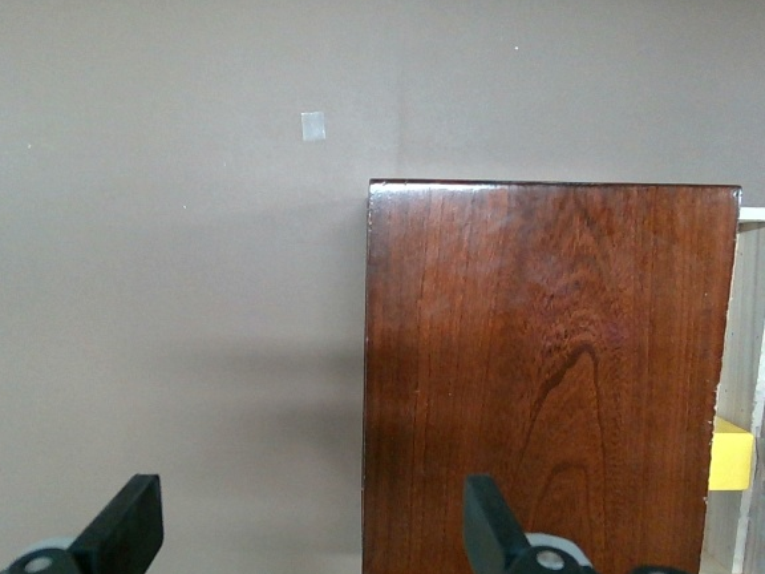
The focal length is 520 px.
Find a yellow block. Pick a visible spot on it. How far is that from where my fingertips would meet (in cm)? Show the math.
Where the fingertips would meet: at (311, 494), depth ≈ 16.4 cm
Yellow block: at (731, 443), depth ≈ 41.3 cm
Forward = object depth - fingertip depth = 41.3 - 16.4 = 24.9 cm
Right of the fingertips ≈ 32.4 cm
Down from the fingertips ≈ 5.4 cm
Distance = √(forward² + right² + down²) = √(24.9² + 32.4² + 5.4²) = 41.2 cm
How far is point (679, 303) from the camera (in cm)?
36.1
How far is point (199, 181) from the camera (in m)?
0.565
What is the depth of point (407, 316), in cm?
36.7
